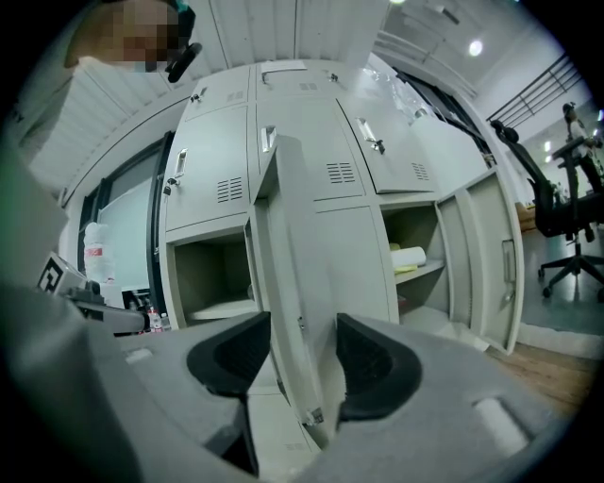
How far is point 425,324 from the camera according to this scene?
1.258 ft

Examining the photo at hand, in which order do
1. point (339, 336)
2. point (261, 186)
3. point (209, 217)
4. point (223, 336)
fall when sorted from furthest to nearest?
point (209, 217)
point (261, 186)
point (339, 336)
point (223, 336)

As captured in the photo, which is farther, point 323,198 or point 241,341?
point 323,198

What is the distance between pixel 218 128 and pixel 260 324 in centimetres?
56.3

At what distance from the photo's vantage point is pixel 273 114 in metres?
0.37

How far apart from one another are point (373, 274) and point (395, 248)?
345 mm

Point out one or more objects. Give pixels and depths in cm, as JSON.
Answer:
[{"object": "open locker door", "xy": [297, 245], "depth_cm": 10.1}]

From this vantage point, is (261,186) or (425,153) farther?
(425,153)

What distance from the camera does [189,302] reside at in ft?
1.13

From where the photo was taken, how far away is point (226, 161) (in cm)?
33.9

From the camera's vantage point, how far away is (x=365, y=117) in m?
0.38

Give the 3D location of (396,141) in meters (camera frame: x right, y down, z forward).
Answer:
(0.318, -0.344, 0.375)

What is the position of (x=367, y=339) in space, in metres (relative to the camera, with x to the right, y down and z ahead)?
(0.033, 0.051, 0.062)

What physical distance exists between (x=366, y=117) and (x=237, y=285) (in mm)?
918

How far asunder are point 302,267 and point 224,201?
323 millimetres

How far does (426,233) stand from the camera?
1.540ft

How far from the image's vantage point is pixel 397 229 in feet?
2.08

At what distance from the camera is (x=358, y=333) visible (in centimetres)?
7.1
